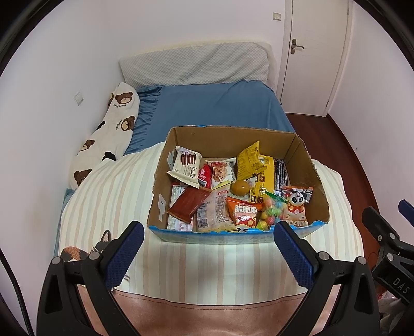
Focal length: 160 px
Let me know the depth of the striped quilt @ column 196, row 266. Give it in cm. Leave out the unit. 29.2
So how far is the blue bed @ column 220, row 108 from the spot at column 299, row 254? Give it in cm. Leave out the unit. 118.1
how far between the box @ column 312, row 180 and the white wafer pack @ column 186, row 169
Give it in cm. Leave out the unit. 29.2
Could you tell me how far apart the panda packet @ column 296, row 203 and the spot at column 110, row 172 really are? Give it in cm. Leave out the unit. 51.6
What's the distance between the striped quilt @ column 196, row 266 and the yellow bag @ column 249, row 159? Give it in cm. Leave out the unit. 26.6
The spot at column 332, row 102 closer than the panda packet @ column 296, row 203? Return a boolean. False
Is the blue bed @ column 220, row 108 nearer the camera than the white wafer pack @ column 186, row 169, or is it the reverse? white wafer pack
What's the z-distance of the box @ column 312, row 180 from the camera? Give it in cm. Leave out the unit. 30.1
